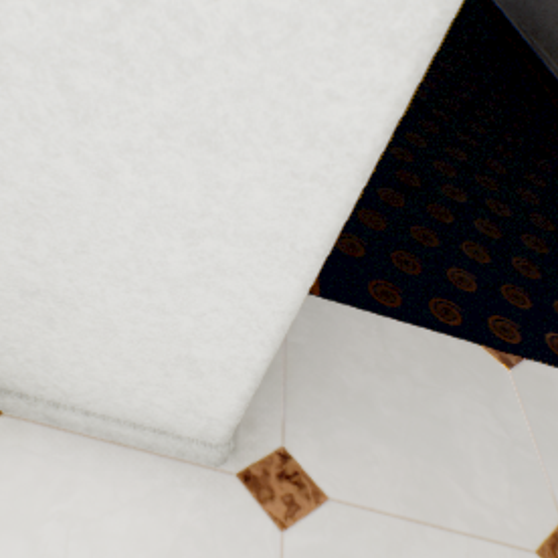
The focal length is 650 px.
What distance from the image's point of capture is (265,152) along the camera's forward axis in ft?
3.18

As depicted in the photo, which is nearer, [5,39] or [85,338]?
[5,39]

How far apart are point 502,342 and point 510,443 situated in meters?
0.44

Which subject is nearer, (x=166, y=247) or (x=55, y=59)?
(x=55, y=59)

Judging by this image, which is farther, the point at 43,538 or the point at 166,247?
the point at 43,538

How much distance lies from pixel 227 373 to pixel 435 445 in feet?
2.45

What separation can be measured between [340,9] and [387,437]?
1.15m

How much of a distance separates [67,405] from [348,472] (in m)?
0.69

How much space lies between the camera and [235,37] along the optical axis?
2.85 ft

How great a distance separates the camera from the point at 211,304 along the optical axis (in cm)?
115

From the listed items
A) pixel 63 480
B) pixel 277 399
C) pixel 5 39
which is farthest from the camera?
pixel 277 399

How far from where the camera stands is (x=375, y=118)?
0.94m

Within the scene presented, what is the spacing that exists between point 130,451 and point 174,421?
0.13 m

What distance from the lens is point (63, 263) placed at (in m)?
1.10

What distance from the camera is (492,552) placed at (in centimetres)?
154

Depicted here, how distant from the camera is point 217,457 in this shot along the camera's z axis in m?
1.41

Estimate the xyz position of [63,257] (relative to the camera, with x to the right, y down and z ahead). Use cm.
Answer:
(-38, -4, 109)

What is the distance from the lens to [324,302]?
204 centimetres

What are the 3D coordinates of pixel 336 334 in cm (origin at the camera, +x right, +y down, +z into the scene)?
(16, 17, 194)

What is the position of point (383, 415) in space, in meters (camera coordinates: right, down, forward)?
(0.27, 0.37, 1.75)

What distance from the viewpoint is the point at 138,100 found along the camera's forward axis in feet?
3.01

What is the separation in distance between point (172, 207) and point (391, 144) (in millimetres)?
2295

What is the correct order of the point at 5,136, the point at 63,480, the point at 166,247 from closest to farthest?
1. the point at 5,136
2. the point at 166,247
3. the point at 63,480
